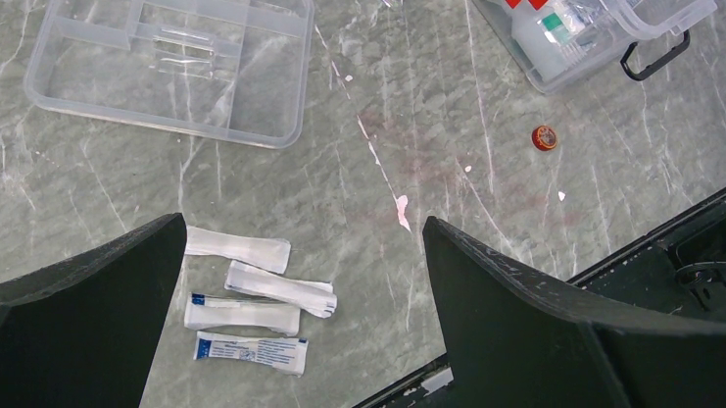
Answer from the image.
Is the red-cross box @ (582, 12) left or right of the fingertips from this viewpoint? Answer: right
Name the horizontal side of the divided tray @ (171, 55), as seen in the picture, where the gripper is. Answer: right
